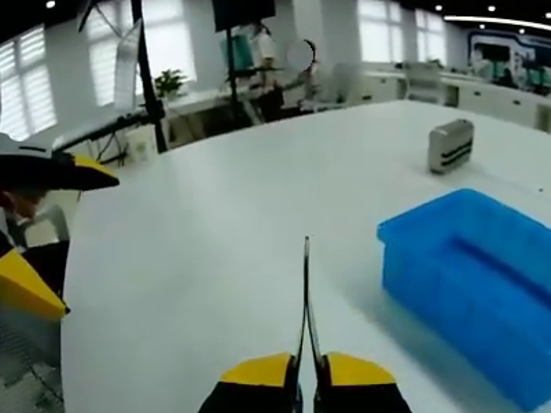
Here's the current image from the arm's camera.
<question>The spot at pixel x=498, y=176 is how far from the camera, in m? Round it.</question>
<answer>0.35</answer>
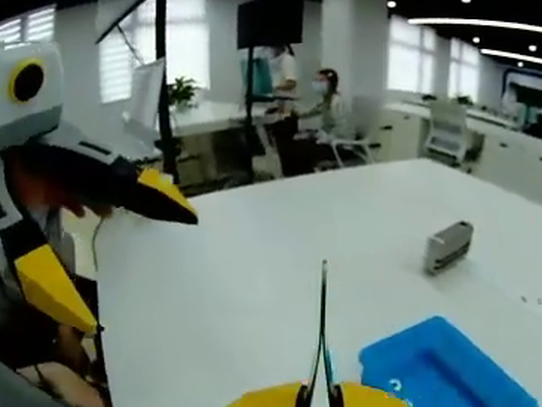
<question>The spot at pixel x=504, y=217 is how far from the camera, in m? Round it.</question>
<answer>0.65</answer>
